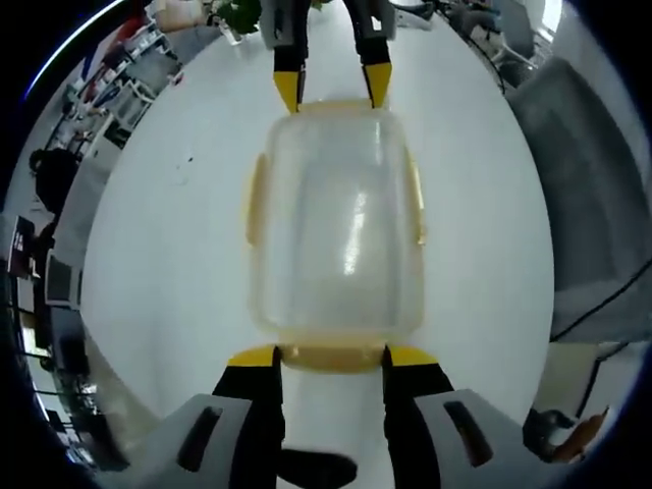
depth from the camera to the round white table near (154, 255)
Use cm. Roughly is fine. 28 centimeters
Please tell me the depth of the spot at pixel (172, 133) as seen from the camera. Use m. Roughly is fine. 0.37 meters
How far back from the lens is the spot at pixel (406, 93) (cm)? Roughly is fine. 27 centimeters
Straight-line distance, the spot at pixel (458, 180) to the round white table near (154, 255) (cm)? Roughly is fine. 47 centimeters
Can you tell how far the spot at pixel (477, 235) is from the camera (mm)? 203 millimeters
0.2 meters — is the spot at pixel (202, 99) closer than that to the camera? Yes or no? no
